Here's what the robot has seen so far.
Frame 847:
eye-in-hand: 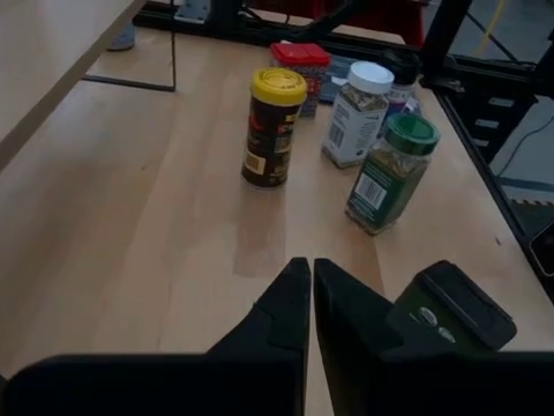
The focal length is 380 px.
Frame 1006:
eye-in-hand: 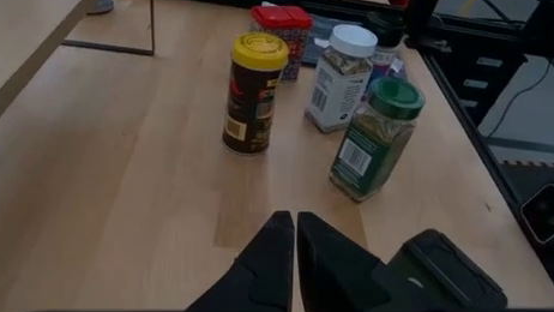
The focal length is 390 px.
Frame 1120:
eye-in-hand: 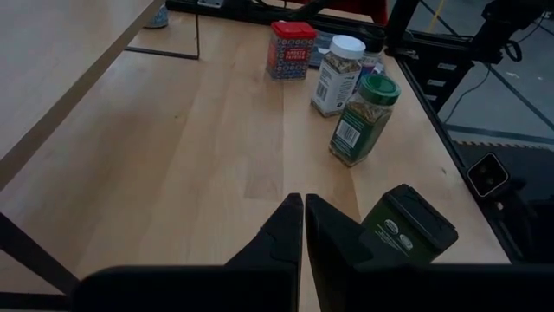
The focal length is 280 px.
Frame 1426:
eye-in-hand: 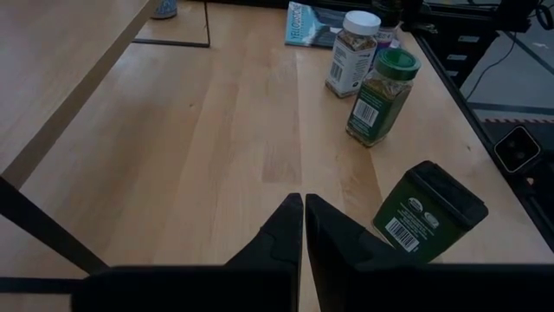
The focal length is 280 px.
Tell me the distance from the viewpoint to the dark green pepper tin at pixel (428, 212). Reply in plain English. Relative to the camera, the dark green pepper tin at pixel (428, 212) sits at a depth of 8.4 inches.
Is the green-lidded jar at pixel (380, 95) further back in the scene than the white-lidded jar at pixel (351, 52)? nope
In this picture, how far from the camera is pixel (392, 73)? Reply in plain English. Measured from the camera, pixel (392, 73) is 11.0 inches away.
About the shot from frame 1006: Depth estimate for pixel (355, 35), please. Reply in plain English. Pixel (355, 35) appears at a camera distance of 15.0 inches.
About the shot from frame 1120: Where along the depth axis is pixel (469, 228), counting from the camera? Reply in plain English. Pixel (469, 228) is at a depth of 12.6 inches.
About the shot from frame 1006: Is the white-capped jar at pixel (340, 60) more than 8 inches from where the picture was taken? yep
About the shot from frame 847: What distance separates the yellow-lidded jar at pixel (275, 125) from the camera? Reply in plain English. From where the picture was taken, the yellow-lidded jar at pixel (275, 125) is about 13.1 inches away.
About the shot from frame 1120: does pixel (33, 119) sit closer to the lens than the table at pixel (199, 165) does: yep
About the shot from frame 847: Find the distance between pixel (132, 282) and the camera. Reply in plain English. The camera depth at pixel (132, 282) is 11.2 inches.
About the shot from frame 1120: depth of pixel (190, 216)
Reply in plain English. The distance between the lens and pixel (190, 216) is 10.9 inches.
